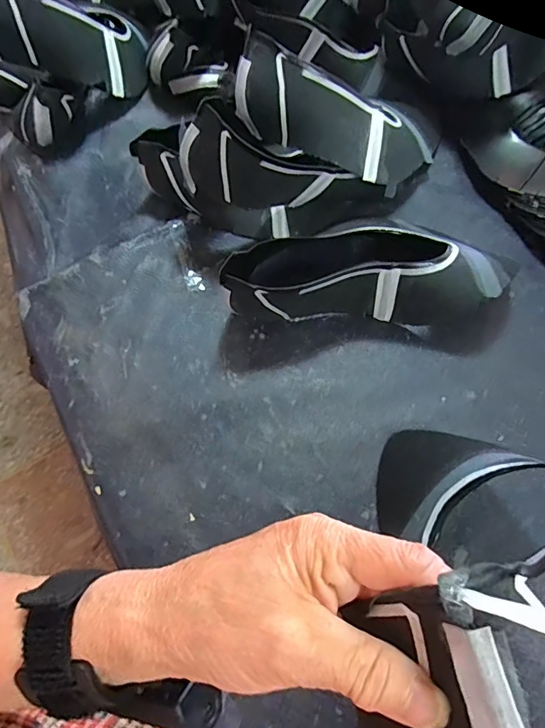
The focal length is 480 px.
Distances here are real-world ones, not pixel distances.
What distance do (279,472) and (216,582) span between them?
0.688ft

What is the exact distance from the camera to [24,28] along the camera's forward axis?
452 millimetres

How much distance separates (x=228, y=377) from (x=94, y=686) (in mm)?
255

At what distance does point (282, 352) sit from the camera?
422 mm

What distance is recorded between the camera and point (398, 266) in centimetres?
38.6

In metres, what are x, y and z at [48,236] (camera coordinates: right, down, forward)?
(-0.228, -0.130, 0.487)

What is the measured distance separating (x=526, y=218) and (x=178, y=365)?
0.367 metres

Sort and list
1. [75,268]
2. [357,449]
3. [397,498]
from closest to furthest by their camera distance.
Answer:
[397,498], [357,449], [75,268]

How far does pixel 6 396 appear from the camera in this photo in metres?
1.227

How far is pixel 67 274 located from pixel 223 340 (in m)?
0.165

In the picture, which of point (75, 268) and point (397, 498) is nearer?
point (397, 498)

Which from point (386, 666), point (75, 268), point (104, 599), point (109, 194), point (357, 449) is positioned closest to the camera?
point (386, 666)

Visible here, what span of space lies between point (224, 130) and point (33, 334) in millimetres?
247

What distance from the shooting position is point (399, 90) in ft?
1.866

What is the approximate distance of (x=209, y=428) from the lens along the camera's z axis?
15.38 inches

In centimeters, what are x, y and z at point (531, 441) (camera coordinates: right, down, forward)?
(21.1, 6.3, 38.9)

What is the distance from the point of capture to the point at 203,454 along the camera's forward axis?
38.2cm

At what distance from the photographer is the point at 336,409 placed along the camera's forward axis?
1.310ft

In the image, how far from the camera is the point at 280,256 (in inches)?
18.48

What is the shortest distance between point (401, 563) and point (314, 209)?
407mm

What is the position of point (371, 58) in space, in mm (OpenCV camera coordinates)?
(116, -358, 559)

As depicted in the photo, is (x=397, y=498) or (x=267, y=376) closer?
(x=397, y=498)
